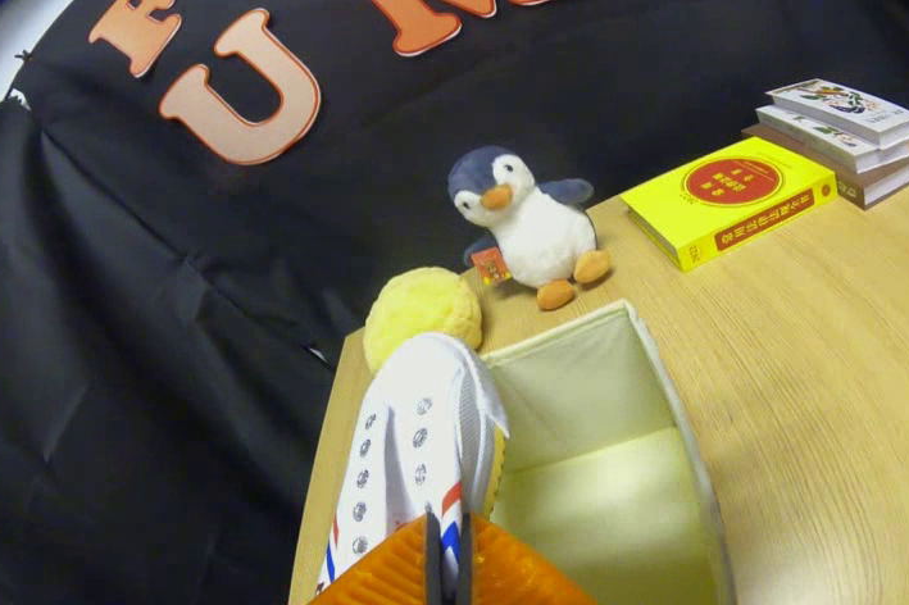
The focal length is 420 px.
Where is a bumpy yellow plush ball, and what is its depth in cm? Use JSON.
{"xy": [425, 300], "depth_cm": 49.2}
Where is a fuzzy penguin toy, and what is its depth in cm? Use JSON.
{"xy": [532, 217], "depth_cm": 46.5}
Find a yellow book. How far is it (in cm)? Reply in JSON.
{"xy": [709, 204], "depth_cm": 41.8}
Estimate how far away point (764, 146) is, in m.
0.420
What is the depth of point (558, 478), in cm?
33.9
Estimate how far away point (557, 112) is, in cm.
57.4
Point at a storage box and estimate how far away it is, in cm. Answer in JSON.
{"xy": [607, 503], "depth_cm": 29.9}
